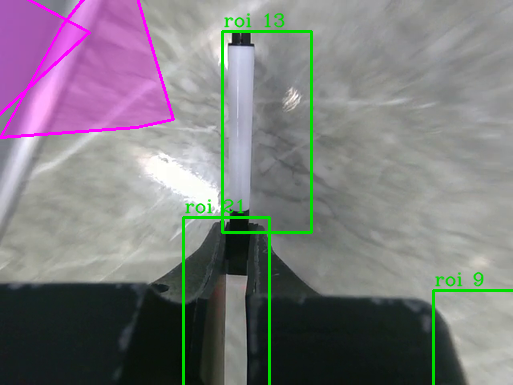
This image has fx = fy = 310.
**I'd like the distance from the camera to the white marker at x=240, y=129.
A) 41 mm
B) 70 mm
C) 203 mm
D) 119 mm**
D)

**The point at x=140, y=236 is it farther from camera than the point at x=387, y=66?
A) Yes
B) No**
A)

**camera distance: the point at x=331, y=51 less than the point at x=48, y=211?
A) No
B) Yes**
B)

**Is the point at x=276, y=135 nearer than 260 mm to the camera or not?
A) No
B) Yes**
B)

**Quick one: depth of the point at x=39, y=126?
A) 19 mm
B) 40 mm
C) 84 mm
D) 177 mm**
D)

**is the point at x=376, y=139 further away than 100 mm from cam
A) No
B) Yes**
B)

